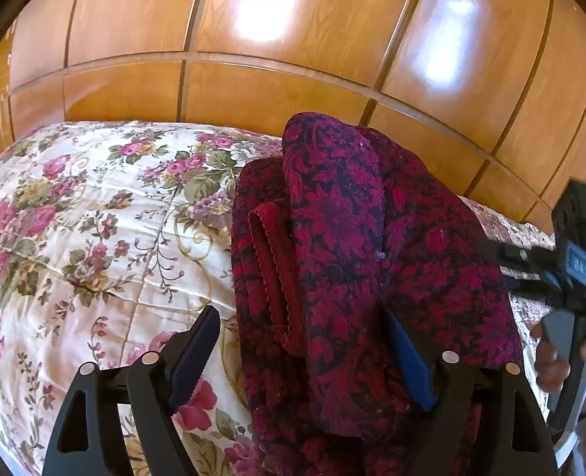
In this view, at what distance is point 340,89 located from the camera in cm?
40.2

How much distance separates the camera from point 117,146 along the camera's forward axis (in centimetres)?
28.2

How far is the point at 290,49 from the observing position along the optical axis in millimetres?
348

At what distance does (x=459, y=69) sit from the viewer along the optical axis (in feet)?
1.071

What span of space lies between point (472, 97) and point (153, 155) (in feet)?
2.090

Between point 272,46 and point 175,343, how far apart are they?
1.561ft

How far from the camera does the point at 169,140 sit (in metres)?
0.319

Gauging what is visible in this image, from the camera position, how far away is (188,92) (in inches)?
15.63

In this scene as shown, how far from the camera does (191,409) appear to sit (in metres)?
0.110

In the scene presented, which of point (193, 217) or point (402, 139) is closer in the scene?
point (193, 217)

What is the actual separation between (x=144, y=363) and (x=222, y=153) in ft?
1.013

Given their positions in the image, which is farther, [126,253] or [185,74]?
[185,74]

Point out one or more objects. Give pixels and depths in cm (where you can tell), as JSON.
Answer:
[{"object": "dark red cloth", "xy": [340, 239]}, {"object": "bed", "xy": [83, 220]}, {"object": "shiny wooden wardrobe", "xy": [261, 93], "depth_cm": 41.2}, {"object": "plain red hem", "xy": [273, 279]}]

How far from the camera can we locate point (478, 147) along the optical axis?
44.9 centimetres

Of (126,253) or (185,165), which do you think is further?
(185,165)

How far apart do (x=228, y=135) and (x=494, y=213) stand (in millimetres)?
715

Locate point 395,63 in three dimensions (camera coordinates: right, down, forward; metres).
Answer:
(0.197, -0.343, 0.351)

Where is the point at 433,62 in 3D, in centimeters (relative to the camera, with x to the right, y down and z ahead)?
(28.0, -36.0, 33.1)
